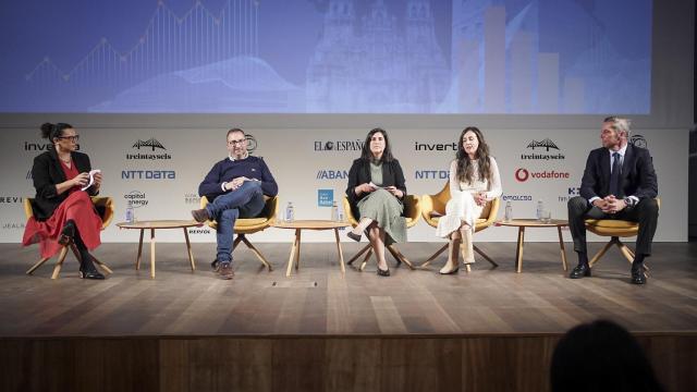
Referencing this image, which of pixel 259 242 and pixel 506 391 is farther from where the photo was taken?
pixel 259 242

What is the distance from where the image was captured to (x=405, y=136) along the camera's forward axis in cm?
694

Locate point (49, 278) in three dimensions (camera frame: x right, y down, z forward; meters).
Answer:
(-2.05, 0.56, 4.40)

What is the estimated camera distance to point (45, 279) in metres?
4.36

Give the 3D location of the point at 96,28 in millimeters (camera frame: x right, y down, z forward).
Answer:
(-2648, -1756, 6758)

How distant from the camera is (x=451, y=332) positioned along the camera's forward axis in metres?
2.66

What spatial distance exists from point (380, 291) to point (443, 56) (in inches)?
145

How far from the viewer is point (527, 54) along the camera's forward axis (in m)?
6.87

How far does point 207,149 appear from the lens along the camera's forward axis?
6.90 meters

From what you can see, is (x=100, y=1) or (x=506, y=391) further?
(x=100, y=1)

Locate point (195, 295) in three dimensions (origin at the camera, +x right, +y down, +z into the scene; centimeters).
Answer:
(-89, 58, 375)

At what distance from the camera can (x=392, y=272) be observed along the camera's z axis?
15.6 ft

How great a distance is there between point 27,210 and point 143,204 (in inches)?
100

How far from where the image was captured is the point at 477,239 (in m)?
6.97

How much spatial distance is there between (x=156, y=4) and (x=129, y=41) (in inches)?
19.1

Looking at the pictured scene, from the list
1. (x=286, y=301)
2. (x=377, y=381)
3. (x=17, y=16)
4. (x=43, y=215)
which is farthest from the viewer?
(x=17, y=16)

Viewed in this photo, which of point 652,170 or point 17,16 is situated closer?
point 652,170

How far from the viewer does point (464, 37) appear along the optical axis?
22.5 ft

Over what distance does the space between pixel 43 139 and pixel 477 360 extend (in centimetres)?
585

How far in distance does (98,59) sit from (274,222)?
325 centimetres

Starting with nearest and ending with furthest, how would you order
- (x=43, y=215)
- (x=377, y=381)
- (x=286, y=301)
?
(x=377, y=381)
(x=286, y=301)
(x=43, y=215)

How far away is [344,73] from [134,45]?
223 centimetres

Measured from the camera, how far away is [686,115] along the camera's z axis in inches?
273
